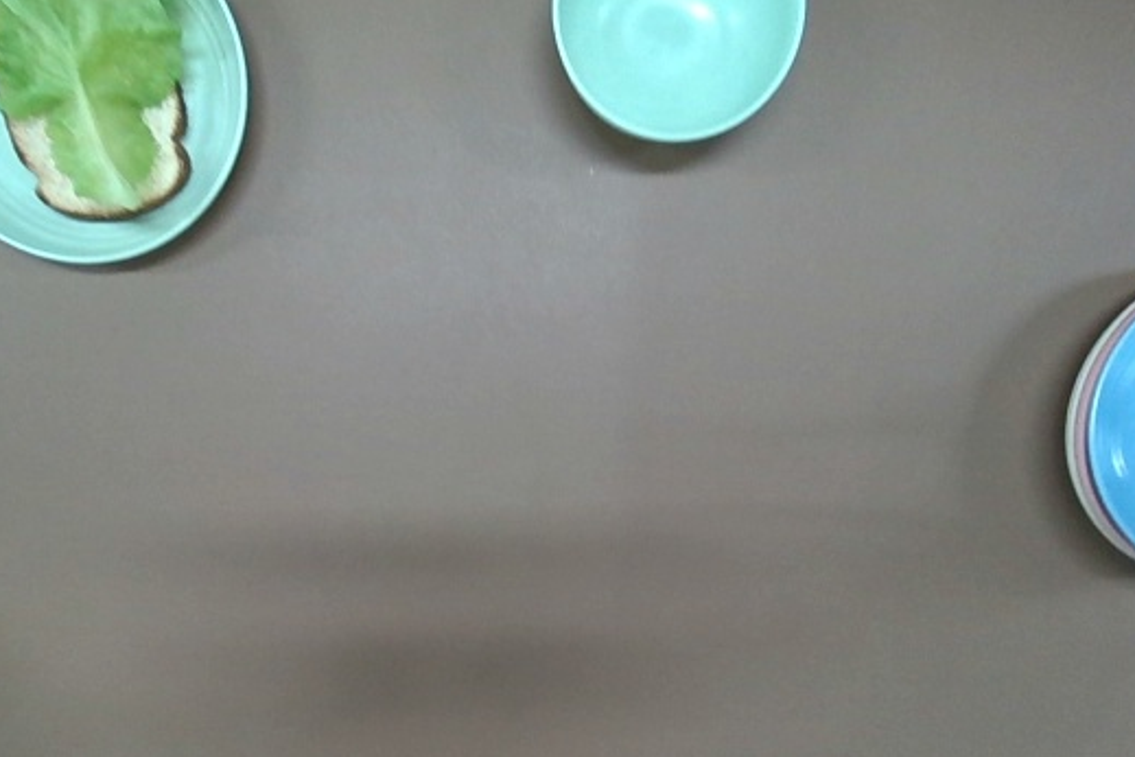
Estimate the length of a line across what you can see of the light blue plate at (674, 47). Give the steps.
Real size ≈ 12.8 cm
Edge pixels: (560, 51), (797, 51)
Size in the image = 797 − 560 = 237 px
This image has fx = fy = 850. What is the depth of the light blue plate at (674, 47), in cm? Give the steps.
Distance from the camera = focal length × real size ÷ size in the image = 850 × 12.8 ÷ 237 = 45.9 cm
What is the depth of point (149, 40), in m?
0.478
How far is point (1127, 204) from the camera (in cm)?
51.2
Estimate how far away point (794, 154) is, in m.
0.509
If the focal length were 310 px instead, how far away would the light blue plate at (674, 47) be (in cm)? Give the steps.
Distance from the camera = focal length × real size ÷ size in the image = 310 × 12.8 ÷ 237 = 16.7 cm
